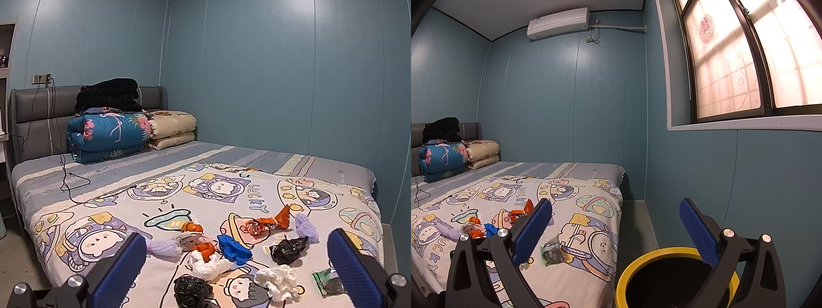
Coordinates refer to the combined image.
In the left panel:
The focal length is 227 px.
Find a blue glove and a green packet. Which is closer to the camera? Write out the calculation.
Blue glove: at (234, 249), depth ≈ 52.4 cm
Green packet: at (328, 282), depth ≈ 40.9 cm
Comparison: 40.9 < 52.4
Answer: green packet
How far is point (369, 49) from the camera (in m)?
1.40
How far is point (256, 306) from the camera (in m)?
0.37
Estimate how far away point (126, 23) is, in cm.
193.8
